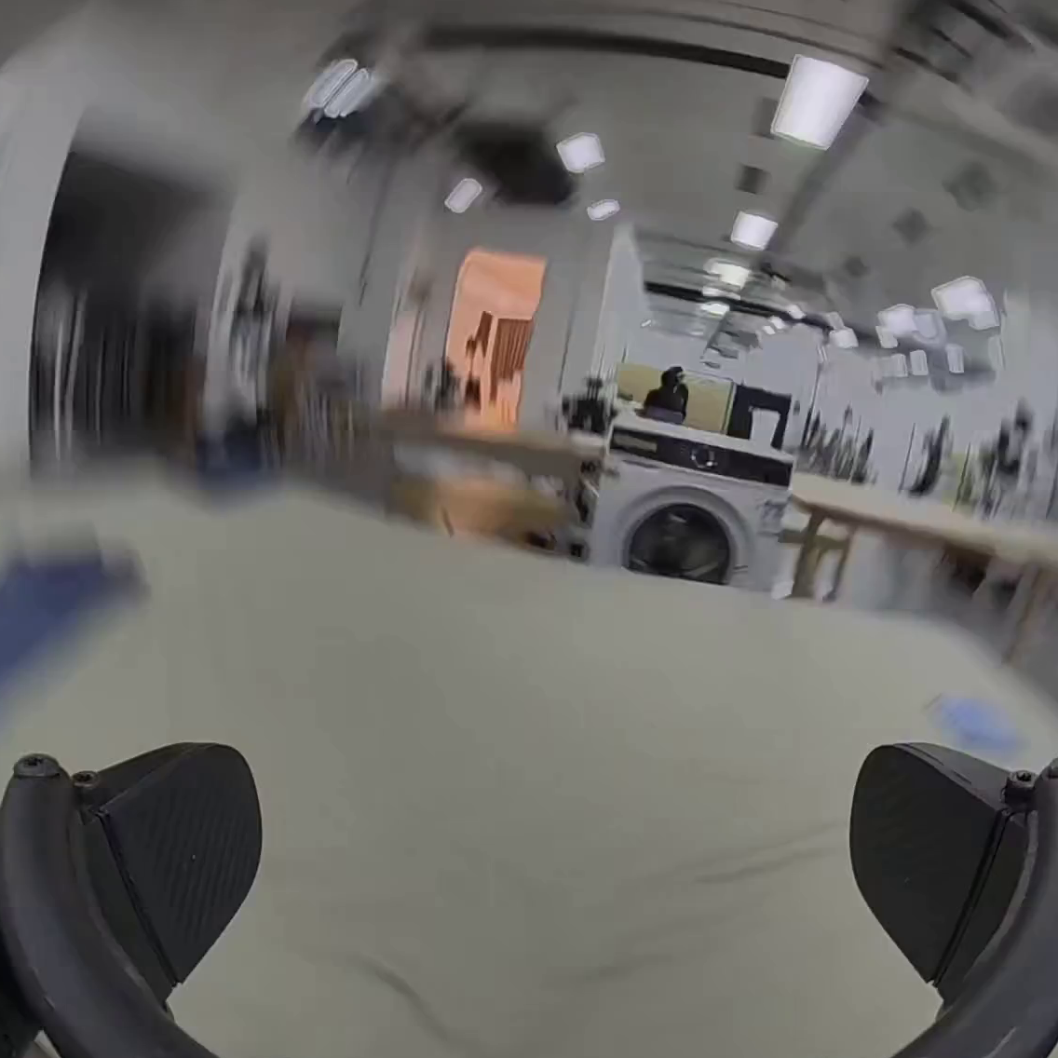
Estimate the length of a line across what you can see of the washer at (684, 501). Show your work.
True span ≈ 58.6 cm
Opposite edges: (599, 486), (782, 520)
Apparent span = √((782 - 599)² + (520 - 486)²) = 186 px
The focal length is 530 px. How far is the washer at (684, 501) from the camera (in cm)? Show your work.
Distance from the camera = focal length · true span / apparent span = 530 · 58.6 / 186 = 167.0 cm
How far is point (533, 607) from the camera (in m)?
0.925
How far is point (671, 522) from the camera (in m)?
1.641
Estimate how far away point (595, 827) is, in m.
0.416
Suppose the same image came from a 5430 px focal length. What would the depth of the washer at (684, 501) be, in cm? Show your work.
Distance from the camera = focal length · true span / apparent span = 5430 · 58.6 / 186 = 1710.7 cm
